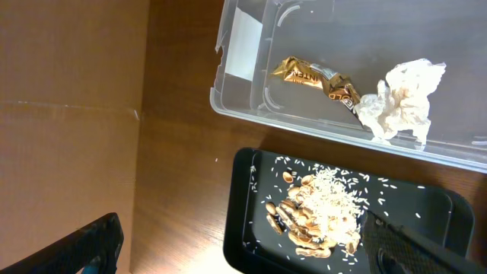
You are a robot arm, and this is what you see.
Operator: How far to the side of the end effector does the gold-brown wrapper @ (316, 78) lie?
Robot: Right: 0.094 metres.
Operator: Camera distance of the food scraps @ (316, 217)?
Robot: 0.331 metres.
Operator: which way to nudge the arm for the white tissue @ (403, 100), left or right
Robot: Right.
Operator: find the forward offset of the gold-brown wrapper @ (316, 78) from the fingertips along the gripper's axis
Robot: 0.250 metres.
Operator: Sideways adjustment for the food scraps @ (316, 217)?
Robot: Right: 0.097 metres.
